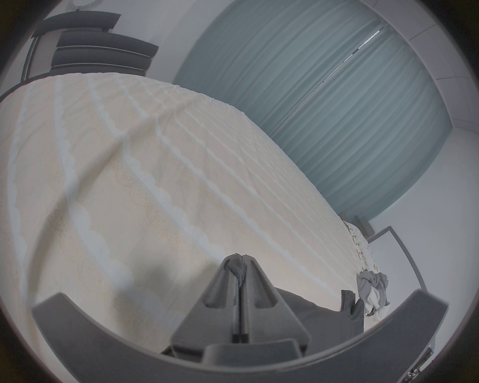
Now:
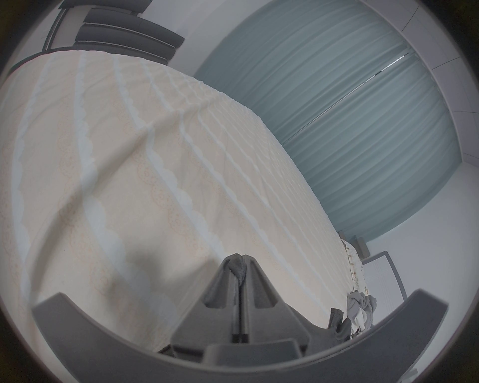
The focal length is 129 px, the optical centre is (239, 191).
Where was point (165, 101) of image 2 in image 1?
[141, 109]
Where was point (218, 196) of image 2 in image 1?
[199, 190]
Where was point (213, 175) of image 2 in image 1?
[193, 171]
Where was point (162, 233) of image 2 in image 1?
[142, 230]
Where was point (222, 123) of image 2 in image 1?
[202, 121]
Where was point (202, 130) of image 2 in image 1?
[179, 130]
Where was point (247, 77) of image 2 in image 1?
[226, 74]
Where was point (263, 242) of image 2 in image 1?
[253, 230]
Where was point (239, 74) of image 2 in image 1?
[218, 73]
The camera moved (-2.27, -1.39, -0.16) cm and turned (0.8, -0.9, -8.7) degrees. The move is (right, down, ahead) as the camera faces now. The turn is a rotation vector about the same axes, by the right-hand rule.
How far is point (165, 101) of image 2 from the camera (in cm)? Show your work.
Same point in image 1: (141, 109)
Lens distortion: too large to triangulate
Depth ≈ 19.7 cm
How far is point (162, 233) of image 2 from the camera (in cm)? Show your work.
Same point in image 1: (142, 230)
Lens distortion: too large to triangulate
Depth ≈ 9.9 cm
